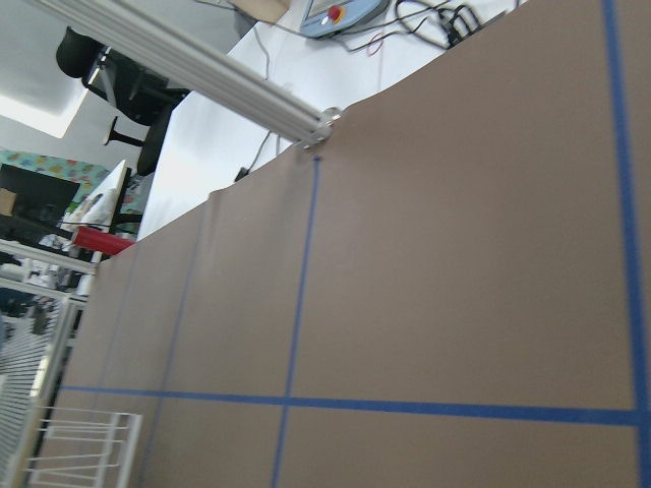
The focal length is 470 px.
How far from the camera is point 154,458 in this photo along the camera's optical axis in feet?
2.702

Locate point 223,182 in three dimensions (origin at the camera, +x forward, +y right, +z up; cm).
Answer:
(122.9, -26.8, 15.7)

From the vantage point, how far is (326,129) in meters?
0.694

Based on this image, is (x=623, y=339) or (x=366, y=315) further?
(x=366, y=315)

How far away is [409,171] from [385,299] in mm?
153

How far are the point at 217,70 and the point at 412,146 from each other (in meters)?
0.261

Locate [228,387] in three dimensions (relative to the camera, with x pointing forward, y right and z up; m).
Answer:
(0.711, -0.148, -0.221)

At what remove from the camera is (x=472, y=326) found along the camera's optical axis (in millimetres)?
423

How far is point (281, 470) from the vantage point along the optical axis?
0.561 meters

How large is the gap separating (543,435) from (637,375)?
8.0 centimetres

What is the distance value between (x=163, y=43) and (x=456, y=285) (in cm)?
42.8

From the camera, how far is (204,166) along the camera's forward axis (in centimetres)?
137.9

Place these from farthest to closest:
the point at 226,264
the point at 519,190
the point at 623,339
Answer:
the point at 226,264 > the point at 519,190 > the point at 623,339

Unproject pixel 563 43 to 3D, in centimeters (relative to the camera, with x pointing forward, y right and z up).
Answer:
(43.7, 22.2, 18.6)

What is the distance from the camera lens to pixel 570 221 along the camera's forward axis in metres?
0.383

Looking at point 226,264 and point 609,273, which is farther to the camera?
point 226,264

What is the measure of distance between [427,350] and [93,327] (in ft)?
4.071

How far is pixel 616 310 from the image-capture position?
1.105 feet

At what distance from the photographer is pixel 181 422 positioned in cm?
78.9

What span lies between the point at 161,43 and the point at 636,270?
20.85 inches

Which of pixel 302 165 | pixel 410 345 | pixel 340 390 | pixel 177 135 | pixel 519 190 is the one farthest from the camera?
pixel 177 135

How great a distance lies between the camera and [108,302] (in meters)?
1.359
